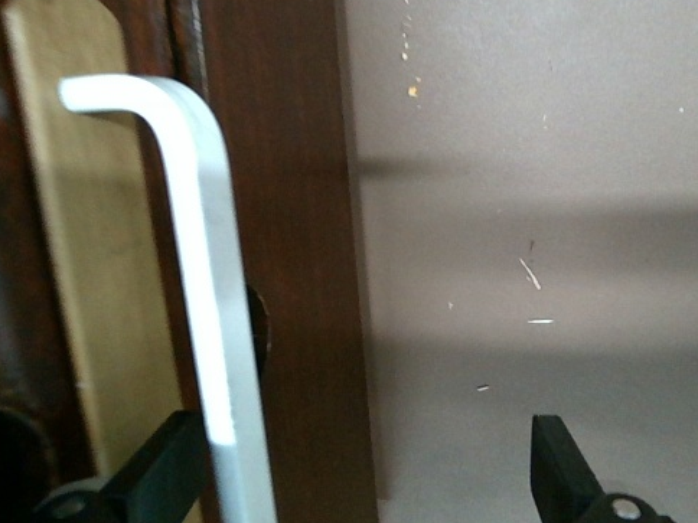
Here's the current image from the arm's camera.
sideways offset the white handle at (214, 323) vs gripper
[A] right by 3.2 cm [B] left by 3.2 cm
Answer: B
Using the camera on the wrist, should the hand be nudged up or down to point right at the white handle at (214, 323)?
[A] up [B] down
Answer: A
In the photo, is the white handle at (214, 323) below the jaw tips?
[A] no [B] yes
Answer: A
